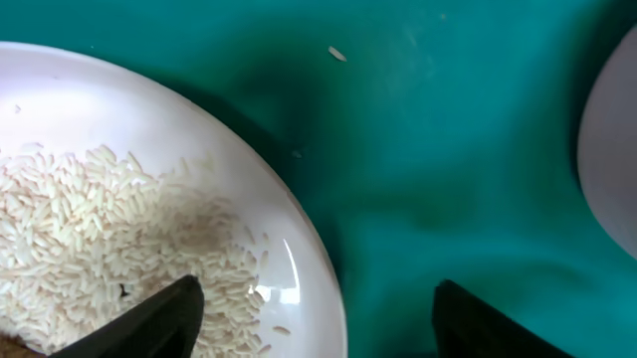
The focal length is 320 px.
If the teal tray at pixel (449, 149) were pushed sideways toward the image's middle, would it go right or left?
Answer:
left
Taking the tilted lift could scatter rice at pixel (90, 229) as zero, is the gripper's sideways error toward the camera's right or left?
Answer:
right
